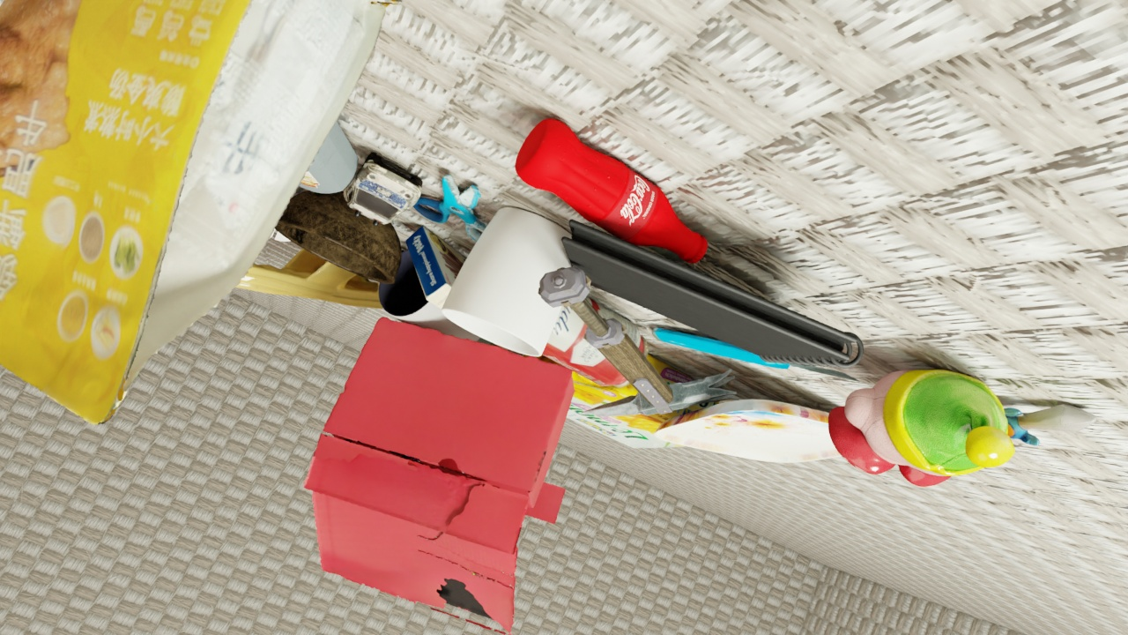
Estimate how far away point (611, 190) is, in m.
0.425
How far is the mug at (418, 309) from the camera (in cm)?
86.0
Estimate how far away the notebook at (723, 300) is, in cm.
53.1
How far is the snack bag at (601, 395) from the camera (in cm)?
89.9
